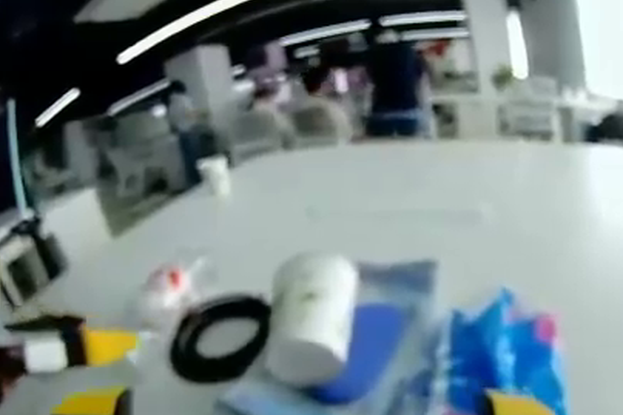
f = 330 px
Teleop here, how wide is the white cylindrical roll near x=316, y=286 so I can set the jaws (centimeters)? 5.6 centimetres
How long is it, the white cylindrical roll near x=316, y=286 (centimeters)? 9.7 centimetres
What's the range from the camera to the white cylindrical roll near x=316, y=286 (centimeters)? 22.7 centimetres
